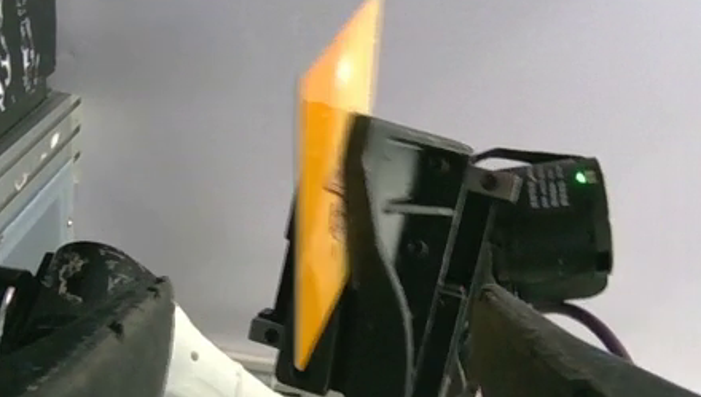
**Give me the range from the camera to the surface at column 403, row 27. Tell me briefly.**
The camera sees the surface at column 403, row 27 at a depth of 630 millimeters.

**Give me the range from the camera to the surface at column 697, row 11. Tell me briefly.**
The camera sees the surface at column 697, row 11 at a depth of 614 millimeters.

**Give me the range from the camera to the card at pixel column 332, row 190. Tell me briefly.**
The camera sees the card at pixel column 332, row 190 at a depth of 183 millimeters.

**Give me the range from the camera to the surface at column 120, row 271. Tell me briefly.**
The camera sees the surface at column 120, row 271 at a depth of 431 millimeters.

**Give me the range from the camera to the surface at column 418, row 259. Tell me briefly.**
The camera sees the surface at column 418, row 259 at a depth of 242 millimeters.

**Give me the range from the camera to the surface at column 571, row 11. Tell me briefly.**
The camera sees the surface at column 571, row 11 at a depth of 620 millimeters.

